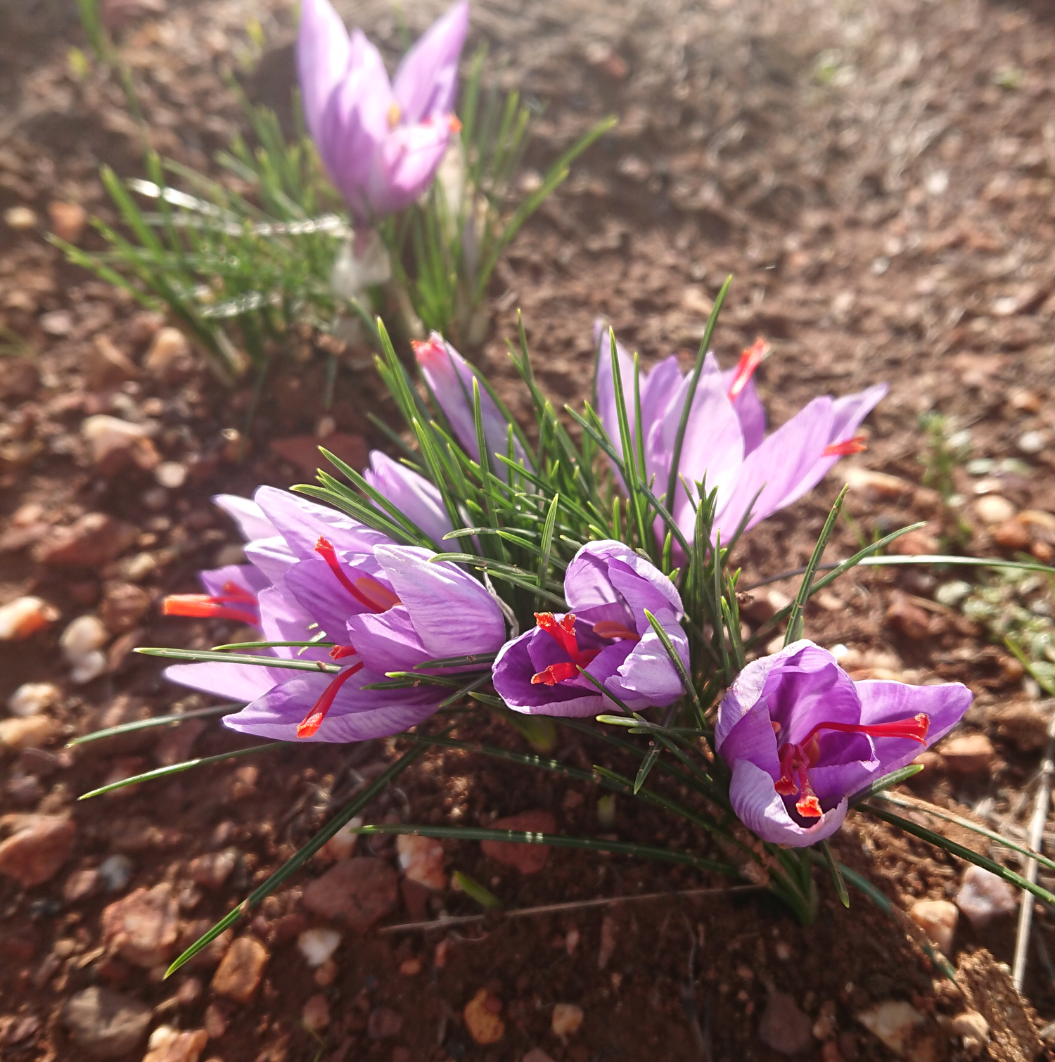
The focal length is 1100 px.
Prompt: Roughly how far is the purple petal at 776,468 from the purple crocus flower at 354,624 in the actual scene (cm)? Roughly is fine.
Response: 8 centimetres or so.

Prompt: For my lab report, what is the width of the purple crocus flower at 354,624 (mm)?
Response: Approximately 54 millimetres.

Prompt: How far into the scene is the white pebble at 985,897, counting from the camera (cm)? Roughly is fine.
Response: About 21 centimetres.

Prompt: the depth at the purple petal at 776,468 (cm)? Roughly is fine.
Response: The purple petal at 776,468 sits about 20 centimetres away.

